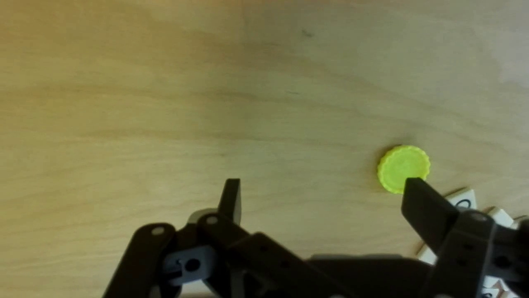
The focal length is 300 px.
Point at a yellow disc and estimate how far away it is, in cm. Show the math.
Pixel: (405, 162)
Opposite edges: (379, 181), (426, 154)
Size in the image = sqrt((426 - 379)**2 + (181 - 154)**2) = 54 px
Real size ~ 3.1 cm
Distance = focal length * real size / size in the image = 300 * 3.1 / 54 = 17.2 cm
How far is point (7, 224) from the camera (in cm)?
17.3
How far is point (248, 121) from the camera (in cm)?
16.6
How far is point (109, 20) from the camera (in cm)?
14.1
